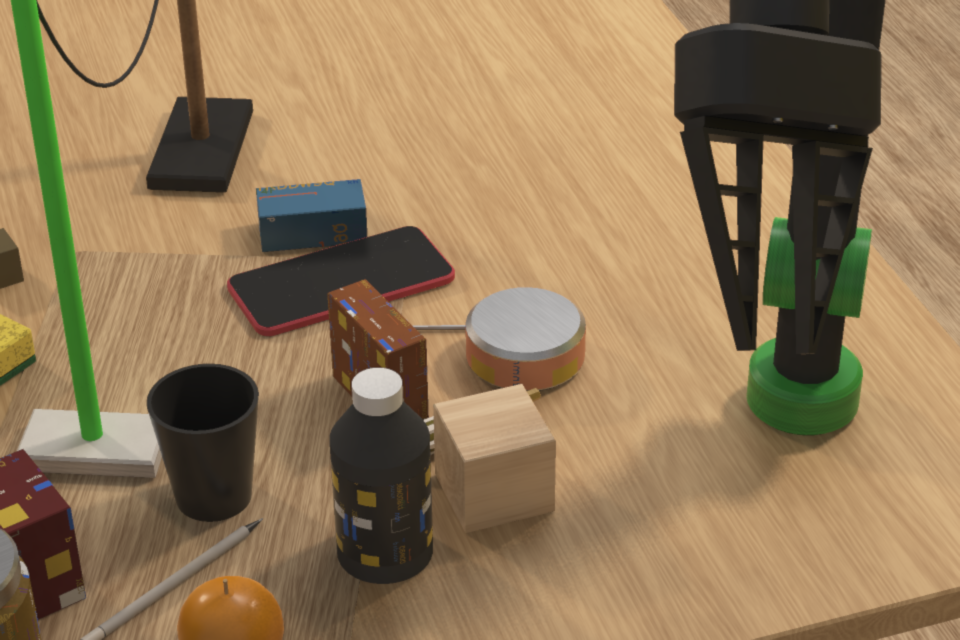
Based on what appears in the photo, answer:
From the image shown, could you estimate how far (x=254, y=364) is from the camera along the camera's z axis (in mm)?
1454

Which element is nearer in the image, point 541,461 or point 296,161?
point 541,461

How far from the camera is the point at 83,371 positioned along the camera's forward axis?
1329 mm

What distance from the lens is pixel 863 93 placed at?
994 millimetres

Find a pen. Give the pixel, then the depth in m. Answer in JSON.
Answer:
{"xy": [170, 582], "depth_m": 1.267}

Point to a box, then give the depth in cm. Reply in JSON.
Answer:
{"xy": [311, 215], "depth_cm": 155.5}

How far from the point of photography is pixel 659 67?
5.880ft

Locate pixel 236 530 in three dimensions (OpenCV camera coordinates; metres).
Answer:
(-0.156, 0.135, 1.305)

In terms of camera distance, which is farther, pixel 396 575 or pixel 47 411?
pixel 47 411

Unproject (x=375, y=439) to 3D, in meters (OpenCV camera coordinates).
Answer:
(-0.062, 0.071, 1.217)

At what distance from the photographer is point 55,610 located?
1255mm

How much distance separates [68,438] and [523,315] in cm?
32.6

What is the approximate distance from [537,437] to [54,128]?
0.35m

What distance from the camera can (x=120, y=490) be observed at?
1.35 m

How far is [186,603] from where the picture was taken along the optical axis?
1.20m

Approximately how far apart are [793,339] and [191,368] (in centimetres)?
39.8

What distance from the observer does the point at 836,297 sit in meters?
1.32

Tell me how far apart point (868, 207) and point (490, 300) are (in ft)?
4.68

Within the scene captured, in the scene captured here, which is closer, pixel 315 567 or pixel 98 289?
pixel 315 567
